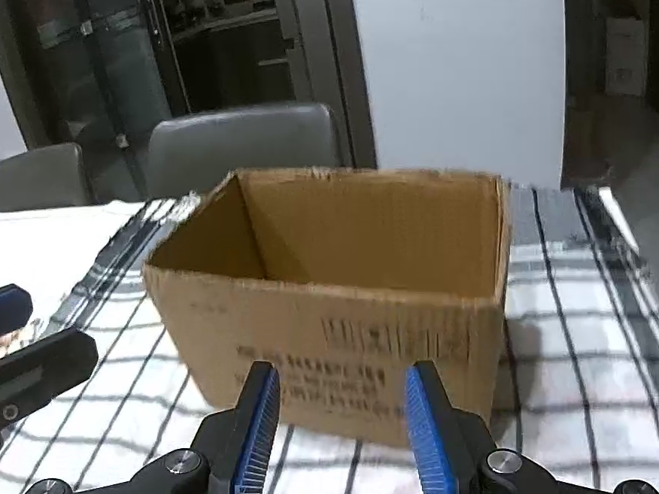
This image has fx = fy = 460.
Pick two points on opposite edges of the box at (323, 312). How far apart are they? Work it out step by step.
True size ≈ 20.2 cm
Opposite edges: (318, 430), (330, 170)
Size in the image = sqrt((330 - 318)^2 + (430 - 170)^2) = 260 px
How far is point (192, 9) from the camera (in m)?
3.334
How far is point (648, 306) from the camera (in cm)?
37.9
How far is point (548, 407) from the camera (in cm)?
32.2
